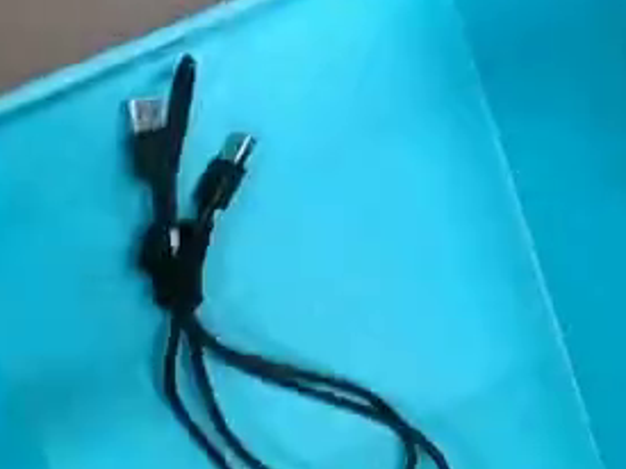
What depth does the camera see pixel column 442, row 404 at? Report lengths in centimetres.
39.3 centimetres
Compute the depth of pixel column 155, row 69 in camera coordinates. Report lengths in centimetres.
32.7 centimetres
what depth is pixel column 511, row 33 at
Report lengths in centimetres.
33.2 centimetres
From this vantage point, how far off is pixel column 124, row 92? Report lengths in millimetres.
326 millimetres
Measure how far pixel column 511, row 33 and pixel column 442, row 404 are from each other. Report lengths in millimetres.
158 millimetres
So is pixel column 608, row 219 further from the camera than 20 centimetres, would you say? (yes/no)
Yes
